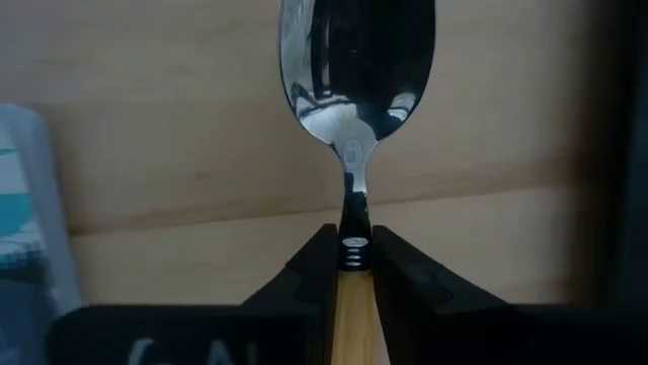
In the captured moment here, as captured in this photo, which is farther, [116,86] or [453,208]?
[453,208]

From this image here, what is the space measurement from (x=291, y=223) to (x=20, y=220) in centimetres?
9.7

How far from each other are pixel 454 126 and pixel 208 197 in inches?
4.42

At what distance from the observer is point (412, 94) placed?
96mm

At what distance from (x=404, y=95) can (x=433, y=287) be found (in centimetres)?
5.5

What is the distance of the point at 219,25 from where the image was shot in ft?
0.401

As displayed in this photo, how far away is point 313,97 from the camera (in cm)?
9.4

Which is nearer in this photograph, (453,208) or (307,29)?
(307,29)

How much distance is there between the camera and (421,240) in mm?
157

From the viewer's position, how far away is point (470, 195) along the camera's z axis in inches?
6.21

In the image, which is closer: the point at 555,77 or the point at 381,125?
the point at 381,125

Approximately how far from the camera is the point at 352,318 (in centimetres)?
9.2

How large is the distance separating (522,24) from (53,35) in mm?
187

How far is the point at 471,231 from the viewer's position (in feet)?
0.530

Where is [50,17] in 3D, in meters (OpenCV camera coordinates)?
(-0.095, -0.057, 0.111)

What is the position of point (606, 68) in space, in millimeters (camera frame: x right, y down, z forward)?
(130, -54, 151)

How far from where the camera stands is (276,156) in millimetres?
136

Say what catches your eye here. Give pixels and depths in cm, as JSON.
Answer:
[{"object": "spoon", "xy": [356, 61], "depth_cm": 9.2}]
